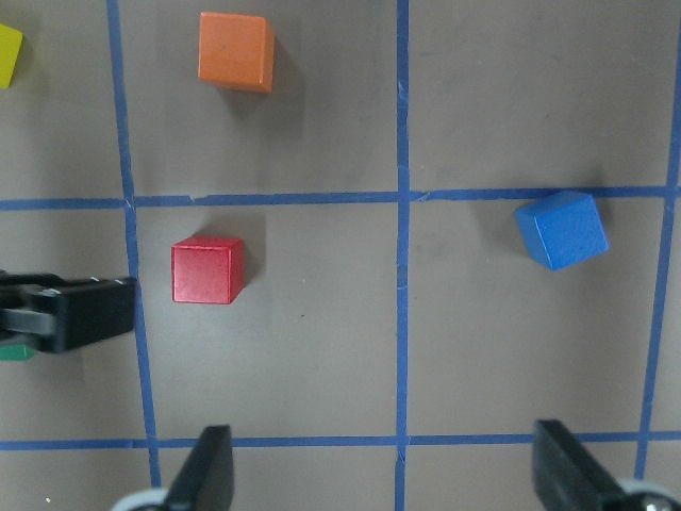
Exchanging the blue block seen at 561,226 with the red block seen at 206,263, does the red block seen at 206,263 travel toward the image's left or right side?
Right

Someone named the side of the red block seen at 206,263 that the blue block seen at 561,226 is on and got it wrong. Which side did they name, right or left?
Left

